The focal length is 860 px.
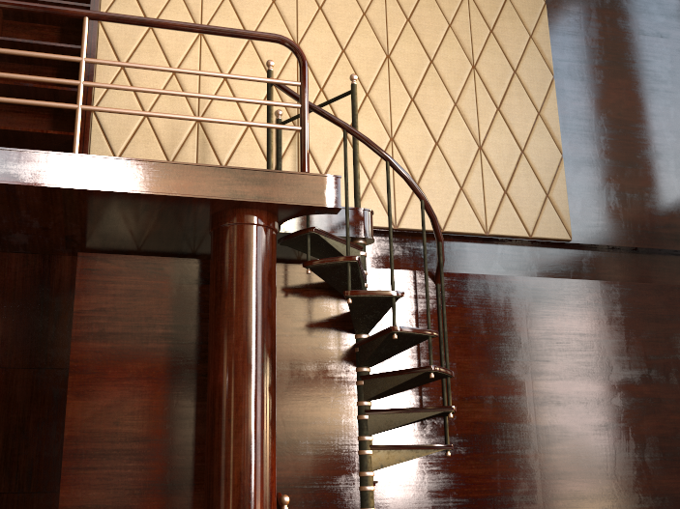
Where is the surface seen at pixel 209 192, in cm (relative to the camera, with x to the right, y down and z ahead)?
(-58, -28, 383)

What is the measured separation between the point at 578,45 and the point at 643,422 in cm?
275

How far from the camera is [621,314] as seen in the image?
15.8ft

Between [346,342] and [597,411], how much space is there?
1.42m

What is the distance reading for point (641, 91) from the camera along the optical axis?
606 cm

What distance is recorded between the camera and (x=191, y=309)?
13.6 ft

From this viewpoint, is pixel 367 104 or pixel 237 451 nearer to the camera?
pixel 237 451

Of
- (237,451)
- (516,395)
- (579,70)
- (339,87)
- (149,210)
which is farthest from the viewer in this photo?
(579,70)

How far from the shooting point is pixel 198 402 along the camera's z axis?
4040mm

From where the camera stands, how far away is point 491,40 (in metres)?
5.79

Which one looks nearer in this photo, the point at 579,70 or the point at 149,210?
the point at 149,210

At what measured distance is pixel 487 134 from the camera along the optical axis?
5574 millimetres

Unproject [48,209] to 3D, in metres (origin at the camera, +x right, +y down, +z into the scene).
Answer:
(-1.33, -0.21, 3.90)

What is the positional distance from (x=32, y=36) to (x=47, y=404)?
2.12 meters

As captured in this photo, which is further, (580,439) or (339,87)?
(339,87)

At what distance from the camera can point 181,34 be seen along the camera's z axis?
5.17 m

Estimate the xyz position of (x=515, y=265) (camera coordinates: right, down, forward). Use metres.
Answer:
(1.11, 0.07, 5.47)

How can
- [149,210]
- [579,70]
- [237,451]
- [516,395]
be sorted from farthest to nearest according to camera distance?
[579,70] > [516,395] > [149,210] > [237,451]

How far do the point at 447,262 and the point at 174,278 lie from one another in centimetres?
188

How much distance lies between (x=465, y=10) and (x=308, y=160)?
237 cm

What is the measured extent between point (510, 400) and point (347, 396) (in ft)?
2.88

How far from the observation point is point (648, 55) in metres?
6.18

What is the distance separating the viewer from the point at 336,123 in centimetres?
423
